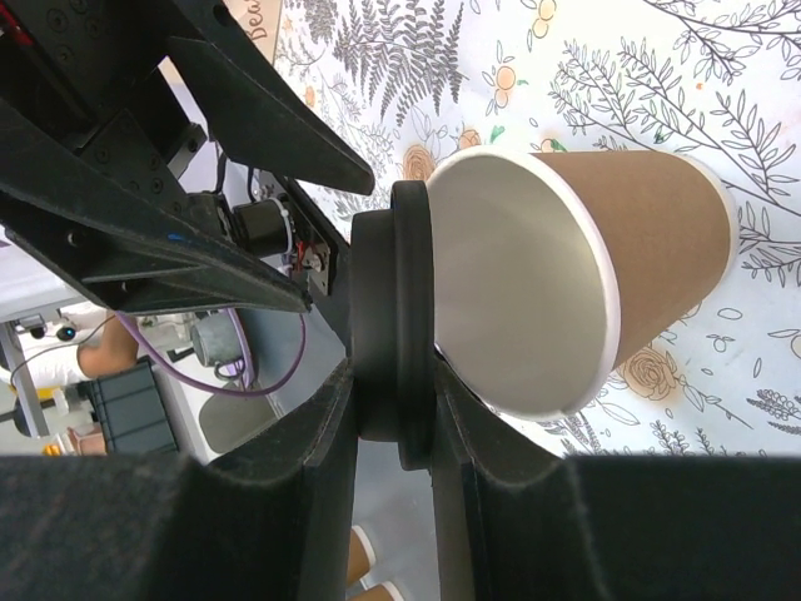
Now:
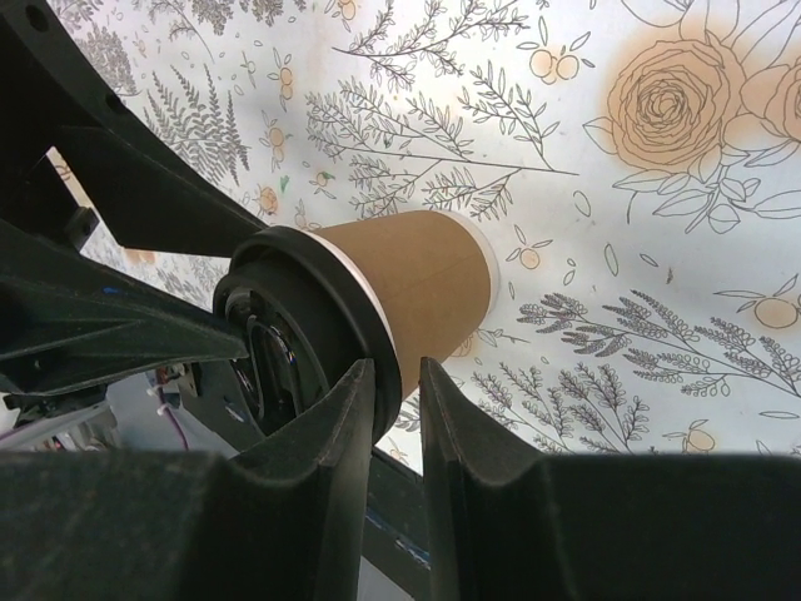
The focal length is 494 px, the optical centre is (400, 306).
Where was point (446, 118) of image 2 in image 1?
[768, 138]
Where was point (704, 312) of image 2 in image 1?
out of view
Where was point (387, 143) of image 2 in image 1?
[659, 138]
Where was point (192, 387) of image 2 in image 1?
[324, 285]
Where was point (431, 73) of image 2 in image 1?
[775, 71]
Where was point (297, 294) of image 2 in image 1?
moved
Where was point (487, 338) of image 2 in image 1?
[693, 398]
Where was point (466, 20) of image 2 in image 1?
out of view
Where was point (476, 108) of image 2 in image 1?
out of view
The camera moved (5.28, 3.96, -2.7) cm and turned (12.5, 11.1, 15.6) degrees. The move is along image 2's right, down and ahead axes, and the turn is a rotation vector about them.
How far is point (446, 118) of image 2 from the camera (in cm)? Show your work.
Match in image 1: (768, 138)
Lens distortion: small
Corrected for the turn = (768, 138) rotated by (-12.5, -11.1, -15.6) degrees = (587, 196)
Shift in x = 587 - 446 = 141 px
Pixels from centre = 587 - 400 = 187 px
Depth = (focal length × move right - pixels from centre × move ahead) / shift = (494 × 5.28 - 187 × (-2.7)) / 141 = (2608.32 - (-504.9)) / 141 = 3113.22 / 141 = 22.1 cm
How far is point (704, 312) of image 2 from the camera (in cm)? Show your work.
Match in image 1: out of view, so can't triangulate
Depth by eye ≈ 17.6 cm
